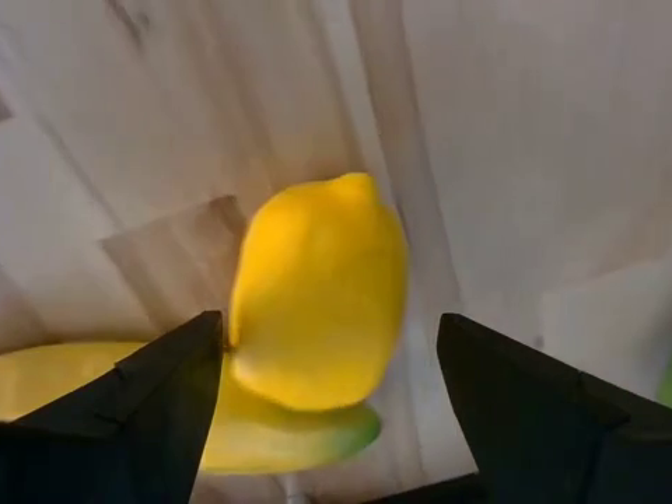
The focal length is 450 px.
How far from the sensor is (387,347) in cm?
12.0

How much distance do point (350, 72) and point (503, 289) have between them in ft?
0.314

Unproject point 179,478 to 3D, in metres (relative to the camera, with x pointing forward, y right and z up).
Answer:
(0.076, -0.027, -0.039)

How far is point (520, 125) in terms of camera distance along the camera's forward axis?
0.449 ft

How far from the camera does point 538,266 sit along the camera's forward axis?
6.53 inches

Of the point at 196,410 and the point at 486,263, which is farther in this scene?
the point at 486,263

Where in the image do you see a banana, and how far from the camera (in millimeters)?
[44,385], 128 millimeters

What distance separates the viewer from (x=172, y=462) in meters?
0.072

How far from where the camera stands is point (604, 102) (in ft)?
0.452

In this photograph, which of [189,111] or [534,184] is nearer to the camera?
[189,111]

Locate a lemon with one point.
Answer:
[317, 308]

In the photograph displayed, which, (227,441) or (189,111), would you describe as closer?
(189,111)

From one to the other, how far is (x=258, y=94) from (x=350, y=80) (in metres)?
0.025

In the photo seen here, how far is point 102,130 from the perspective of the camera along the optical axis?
0.116m

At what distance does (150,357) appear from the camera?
0.076m

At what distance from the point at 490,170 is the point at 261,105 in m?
0.072

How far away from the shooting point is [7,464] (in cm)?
3.5

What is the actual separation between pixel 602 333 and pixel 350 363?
0.126 m

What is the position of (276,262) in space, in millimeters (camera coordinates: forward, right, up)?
(109, -15, -3)
